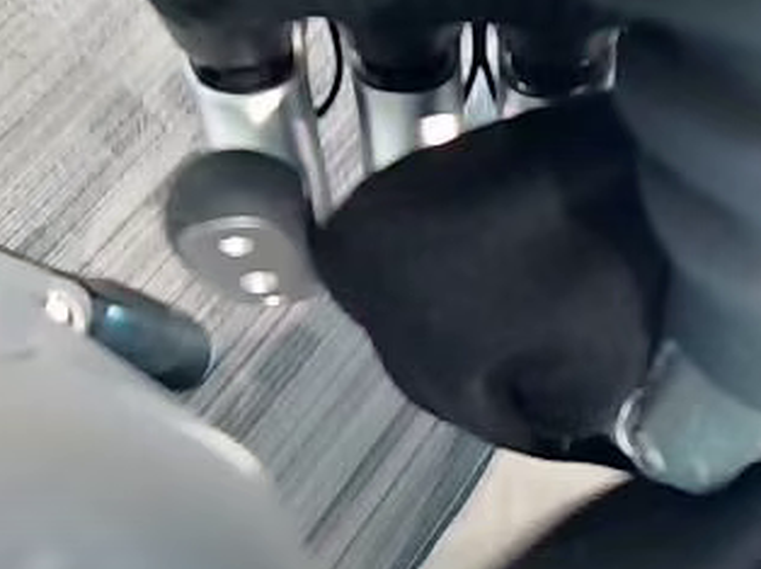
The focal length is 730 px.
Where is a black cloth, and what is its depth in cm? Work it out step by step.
Pixel: (502, 291)
Edges: (455, 140), (547, 459)
Apparent span = √((547 − 455)² + (459 − 140)²) = 332 px
Real span ≈ 5.1 cm
Depth = focal length × real span ÷ apparent span = 730 × 5.1 ÷ 332 = 11.2 cm
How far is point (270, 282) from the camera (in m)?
0.124
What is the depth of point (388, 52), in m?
0.112
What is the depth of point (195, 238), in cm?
11.7
